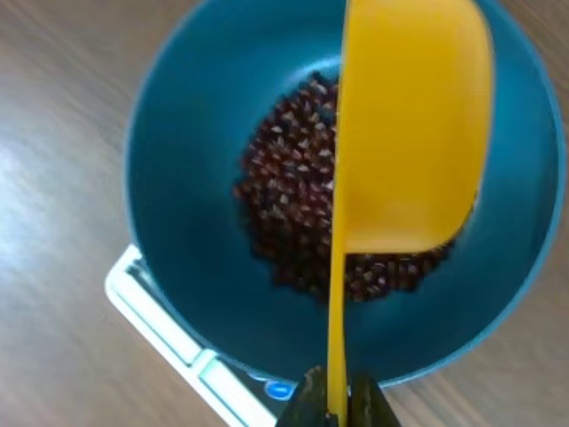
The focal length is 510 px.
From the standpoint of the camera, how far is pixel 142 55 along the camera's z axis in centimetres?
33.2

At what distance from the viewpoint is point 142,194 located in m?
0.22

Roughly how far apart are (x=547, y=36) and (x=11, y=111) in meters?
0.34

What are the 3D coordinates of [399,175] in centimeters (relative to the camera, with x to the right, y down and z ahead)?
(2.2, -0.7, 9.5)

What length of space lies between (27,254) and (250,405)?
178mm

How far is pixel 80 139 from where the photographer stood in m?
0.34

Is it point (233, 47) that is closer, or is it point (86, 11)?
point (233, 47)

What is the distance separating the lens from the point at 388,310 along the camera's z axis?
0.23 metres

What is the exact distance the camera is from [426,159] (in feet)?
0.31

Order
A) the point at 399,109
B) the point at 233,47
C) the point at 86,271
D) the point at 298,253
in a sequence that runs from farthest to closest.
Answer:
1. the point at 86,271
2. the point at 298,253
3. the point at 233,47
4. the point at 399,109

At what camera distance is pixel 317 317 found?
0.781 ft

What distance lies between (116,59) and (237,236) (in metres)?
0.16

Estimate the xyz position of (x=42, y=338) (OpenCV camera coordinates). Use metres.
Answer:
(-0.150, 0.079, 0.339)

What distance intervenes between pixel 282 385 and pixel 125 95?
0.20 metres

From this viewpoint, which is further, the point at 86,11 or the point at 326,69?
the point at 86,11

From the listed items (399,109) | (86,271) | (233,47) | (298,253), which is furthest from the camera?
(86,271)

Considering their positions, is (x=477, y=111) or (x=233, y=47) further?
(x=233, y=47)

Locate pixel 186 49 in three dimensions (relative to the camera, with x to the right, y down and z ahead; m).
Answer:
(-0.040, -0.068, 0.214)

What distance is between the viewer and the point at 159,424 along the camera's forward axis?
1.028 ft

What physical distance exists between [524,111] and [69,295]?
0.29 metres

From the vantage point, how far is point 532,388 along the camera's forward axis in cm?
25.5

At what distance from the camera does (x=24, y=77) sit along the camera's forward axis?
13.97 inches

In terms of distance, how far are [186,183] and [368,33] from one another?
0.512 feet
